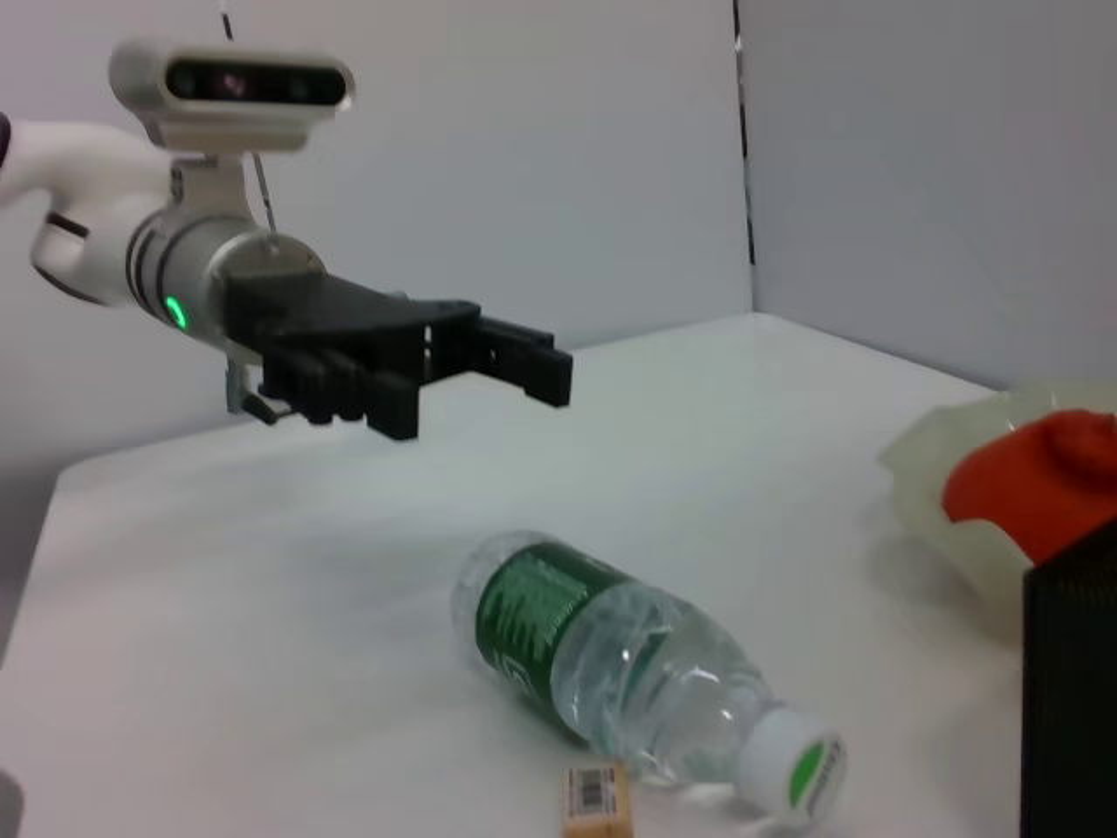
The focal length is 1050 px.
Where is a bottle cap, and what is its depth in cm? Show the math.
Position in the image: (793, 758)
Opposite edges: (748, 737), (835, 795)
Apparent size = sqrt((835 - 748)**2 + (795 - 737)**2) = 105 px
Real size ~ 3.4 cm
Depth = focal length * real size / apparent size = 1050 * 3.4 / 105 = 34.0 cm
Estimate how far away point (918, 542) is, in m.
0.519
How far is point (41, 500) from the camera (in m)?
0.846
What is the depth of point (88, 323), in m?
0.822
